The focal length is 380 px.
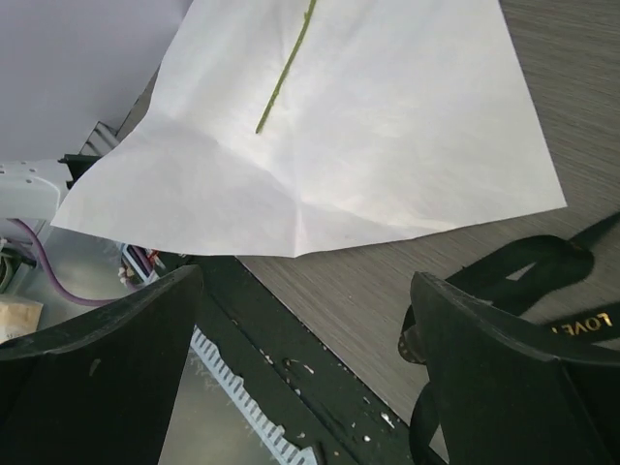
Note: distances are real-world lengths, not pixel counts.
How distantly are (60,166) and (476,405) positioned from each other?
0.51m

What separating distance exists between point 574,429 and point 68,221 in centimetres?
47.1

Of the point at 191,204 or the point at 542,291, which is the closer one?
the point at 542,291

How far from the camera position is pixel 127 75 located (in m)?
0.72

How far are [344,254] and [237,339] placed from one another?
0.555 feet

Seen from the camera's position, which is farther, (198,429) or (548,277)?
(198,429)

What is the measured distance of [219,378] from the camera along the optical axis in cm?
46.3

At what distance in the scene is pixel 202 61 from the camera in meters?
0.61

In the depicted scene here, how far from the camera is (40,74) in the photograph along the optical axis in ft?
2.06

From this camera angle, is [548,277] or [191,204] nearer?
[548,277]

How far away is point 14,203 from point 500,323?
48.6 centimetres

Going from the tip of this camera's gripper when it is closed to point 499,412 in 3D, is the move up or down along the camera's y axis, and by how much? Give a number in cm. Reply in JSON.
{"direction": "down", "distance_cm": 2.0}

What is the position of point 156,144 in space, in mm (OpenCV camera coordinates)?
(-219, -123, 534)

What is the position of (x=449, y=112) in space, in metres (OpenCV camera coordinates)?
(0.143, -0.124, 0.393)

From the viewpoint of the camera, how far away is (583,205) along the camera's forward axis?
318 mm

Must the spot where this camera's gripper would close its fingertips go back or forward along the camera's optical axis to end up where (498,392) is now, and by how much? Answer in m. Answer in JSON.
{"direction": "back", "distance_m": 0.069}

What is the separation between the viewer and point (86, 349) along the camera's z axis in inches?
2.90

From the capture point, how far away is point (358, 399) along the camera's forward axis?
1.230 feet

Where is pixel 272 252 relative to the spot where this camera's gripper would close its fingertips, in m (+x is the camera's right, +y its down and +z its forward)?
(-0.041, 0.005, 0.279)

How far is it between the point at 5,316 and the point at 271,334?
50.0 centimetres

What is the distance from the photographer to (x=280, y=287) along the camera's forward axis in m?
0.45

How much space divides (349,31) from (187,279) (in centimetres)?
45.1

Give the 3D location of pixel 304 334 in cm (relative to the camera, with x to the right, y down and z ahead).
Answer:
(-0.7, 11.3, 42.0)

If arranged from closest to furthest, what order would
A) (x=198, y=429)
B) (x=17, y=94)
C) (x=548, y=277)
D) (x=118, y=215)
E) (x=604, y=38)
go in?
(x=548, y=277) < (x=604, y=38) < (x=118, y=215) < (x=198, y=429) < (x=17, y=94)

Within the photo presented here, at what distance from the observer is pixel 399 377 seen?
36.1cm

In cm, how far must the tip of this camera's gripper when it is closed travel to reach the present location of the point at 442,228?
25.8

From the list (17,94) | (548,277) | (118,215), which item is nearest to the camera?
(548,277)
